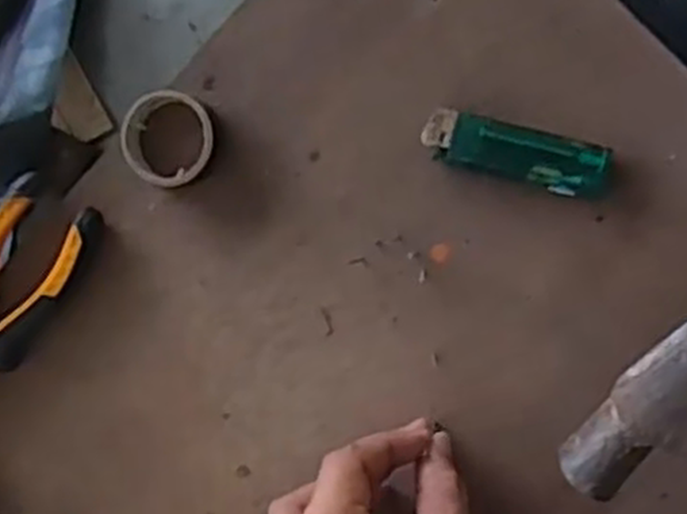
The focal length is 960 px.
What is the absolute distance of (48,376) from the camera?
1.543ft

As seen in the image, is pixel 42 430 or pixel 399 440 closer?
pixel 399 440

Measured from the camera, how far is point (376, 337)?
45.1 cm

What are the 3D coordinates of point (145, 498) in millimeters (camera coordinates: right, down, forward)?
(-99, 120, 469)

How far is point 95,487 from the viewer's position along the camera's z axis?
18.61 inches

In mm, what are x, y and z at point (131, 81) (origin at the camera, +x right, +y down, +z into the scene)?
(-106, -87, 479)

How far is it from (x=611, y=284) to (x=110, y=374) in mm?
242

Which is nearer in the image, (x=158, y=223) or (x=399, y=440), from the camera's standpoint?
(x=399, y=440)

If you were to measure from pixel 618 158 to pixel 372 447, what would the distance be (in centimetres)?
16.6

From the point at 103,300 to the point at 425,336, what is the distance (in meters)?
0.16

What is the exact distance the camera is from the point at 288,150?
0.46m

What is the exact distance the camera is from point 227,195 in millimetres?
459

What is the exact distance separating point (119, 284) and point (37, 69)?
109 mm

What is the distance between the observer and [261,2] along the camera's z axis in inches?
17.87

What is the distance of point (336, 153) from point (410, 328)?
0.09m

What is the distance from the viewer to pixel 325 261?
45.4 centimetres

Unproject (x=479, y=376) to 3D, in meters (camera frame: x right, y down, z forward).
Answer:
(0.062, 0.055, 0.445)

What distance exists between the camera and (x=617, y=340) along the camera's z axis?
1.445 feet

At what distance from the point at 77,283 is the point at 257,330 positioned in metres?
0.09

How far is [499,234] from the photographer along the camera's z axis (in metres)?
0.44
